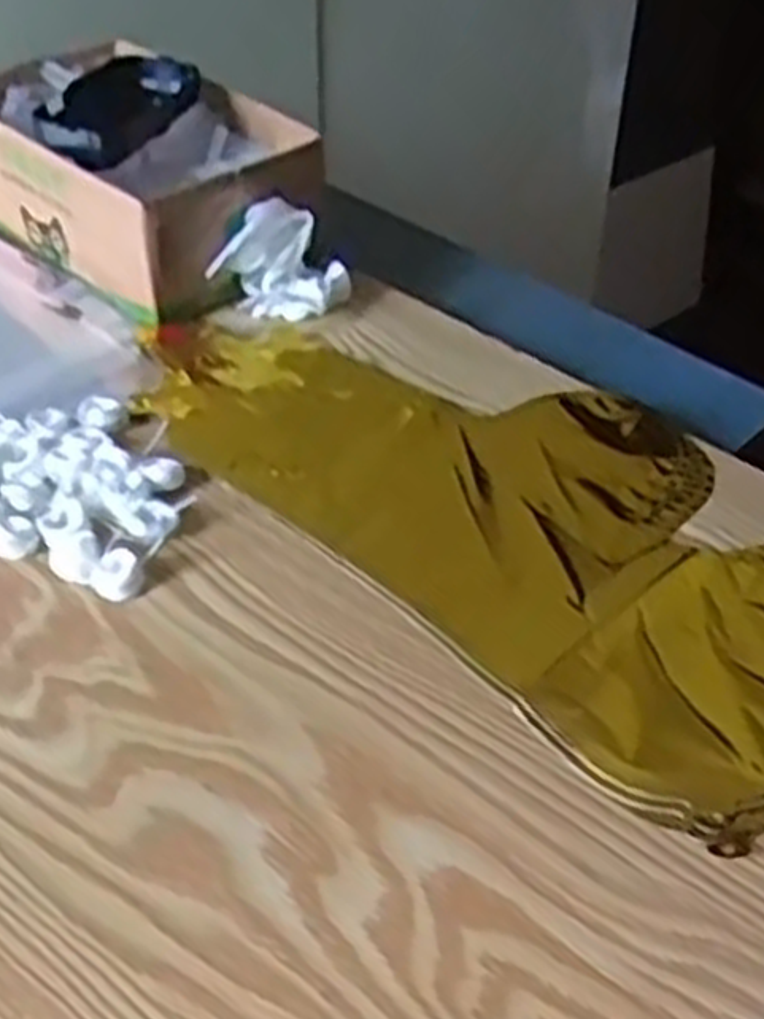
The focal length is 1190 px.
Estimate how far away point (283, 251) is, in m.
0.618
